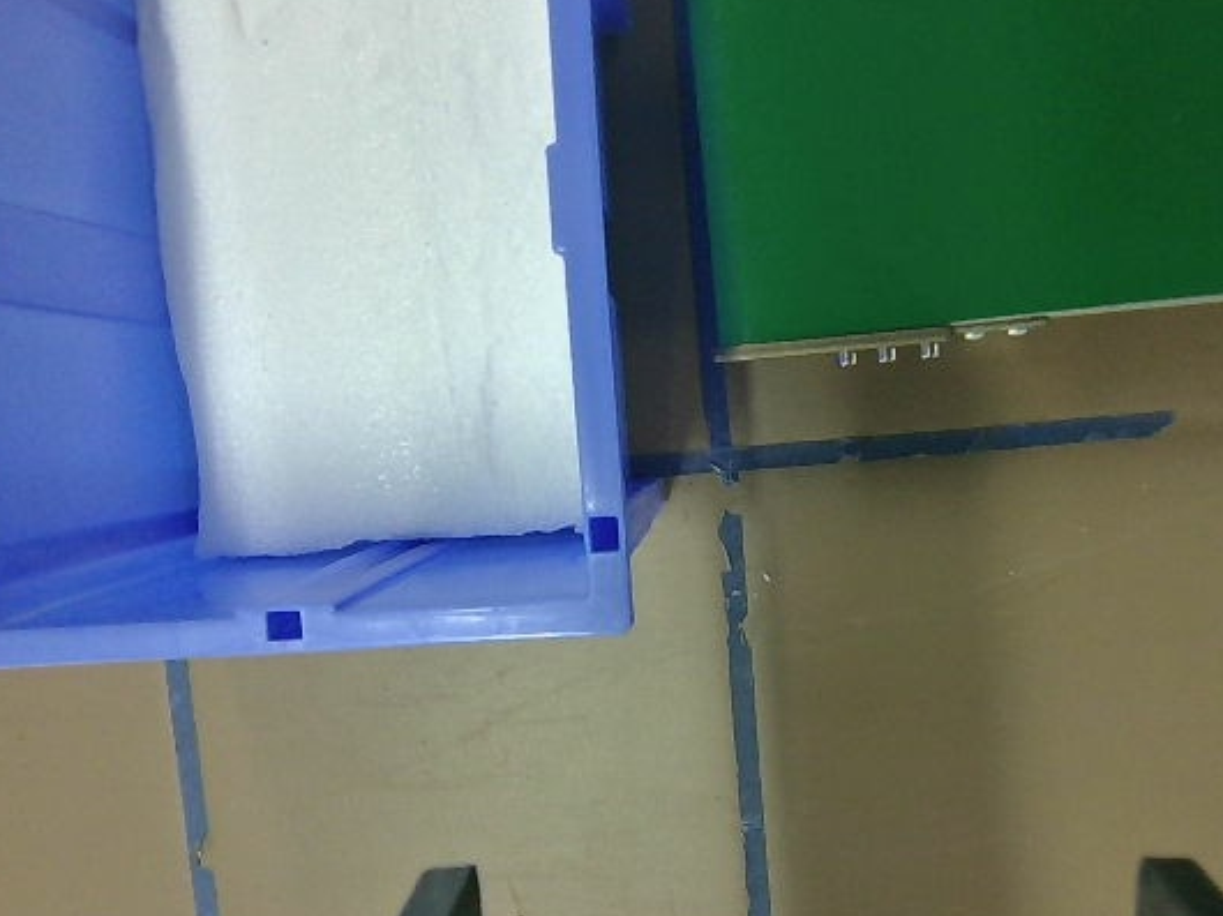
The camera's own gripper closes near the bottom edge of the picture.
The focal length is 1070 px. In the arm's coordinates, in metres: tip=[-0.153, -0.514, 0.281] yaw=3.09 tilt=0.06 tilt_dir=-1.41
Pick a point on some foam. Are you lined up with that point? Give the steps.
Foam: at (349, 98)
Going straight down, the gripper lands at: (762, 607)
Gap right in the picture ≈ -0.152 m
Gap up in the picture ≈ 0.199 m
Picture right, in the arm's axes = (cos(yaw), sin(yaw)) = (cos(3.09), sin(3.09)) = (-0.999, 0.052)
Picture up, in the arm's axes = (-sin(yaw), cos(yaw)) = (-0.052, -0.999)
Move = gap right · picture right + gap up · picture up = -0.152 · (-0.999, 0.052) + 0.199 · (-0.052, -0.999) = (0.141, -0.207) m
New position = tip + move = (-0.153, -0.514) + (0.141, -0.207) = (-0.012, -0.721) m
Distance to move = √(0.141² + (-0.207)²) = 0.250 m
Lined up (within 0.02 m)? 0.250 ≥ 0.02, so no
